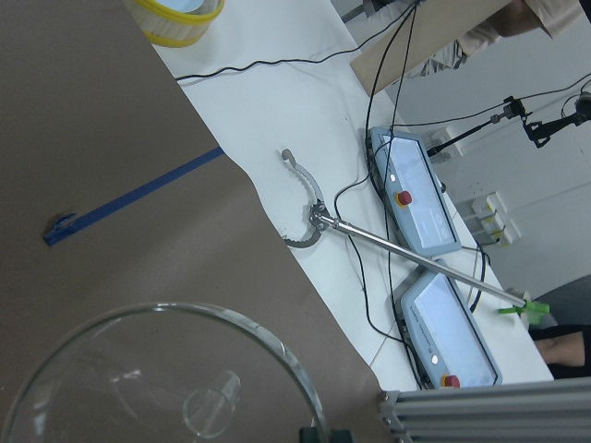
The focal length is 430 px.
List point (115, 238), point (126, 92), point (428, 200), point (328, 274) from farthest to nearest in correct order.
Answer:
point (428, 200)
point (328, 274)
point (126, 92)
point (115, 238)

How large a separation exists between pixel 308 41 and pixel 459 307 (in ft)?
2.164

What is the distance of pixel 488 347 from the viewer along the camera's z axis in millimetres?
990

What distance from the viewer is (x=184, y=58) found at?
0.658 meters

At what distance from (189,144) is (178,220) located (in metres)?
0.093

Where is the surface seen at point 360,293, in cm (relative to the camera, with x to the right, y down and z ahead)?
(11.2, 12.2, 74.7)

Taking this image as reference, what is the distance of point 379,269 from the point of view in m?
0.812

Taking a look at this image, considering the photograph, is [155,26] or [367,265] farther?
[367,265]

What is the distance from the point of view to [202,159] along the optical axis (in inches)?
18.54

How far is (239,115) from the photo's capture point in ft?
2.288

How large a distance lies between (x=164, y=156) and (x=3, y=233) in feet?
0.544

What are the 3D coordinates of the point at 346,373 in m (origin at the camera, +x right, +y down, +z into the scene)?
(0.061, 0.179, 0.513)

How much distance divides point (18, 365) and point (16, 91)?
22.1cm

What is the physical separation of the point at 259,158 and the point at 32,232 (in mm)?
409

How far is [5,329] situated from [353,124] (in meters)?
0.772

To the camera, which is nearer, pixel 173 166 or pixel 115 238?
pixel 115 238

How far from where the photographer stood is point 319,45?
3.102ft

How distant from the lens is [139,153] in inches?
16.47

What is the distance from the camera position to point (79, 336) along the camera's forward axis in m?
0.228

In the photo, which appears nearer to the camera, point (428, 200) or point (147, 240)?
point (147, 240)

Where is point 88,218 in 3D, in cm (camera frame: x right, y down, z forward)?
(-17.5, -0.5, 36.2)

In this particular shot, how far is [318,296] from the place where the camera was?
1.718ft

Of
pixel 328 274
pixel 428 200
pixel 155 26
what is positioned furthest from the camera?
pixel 428 200
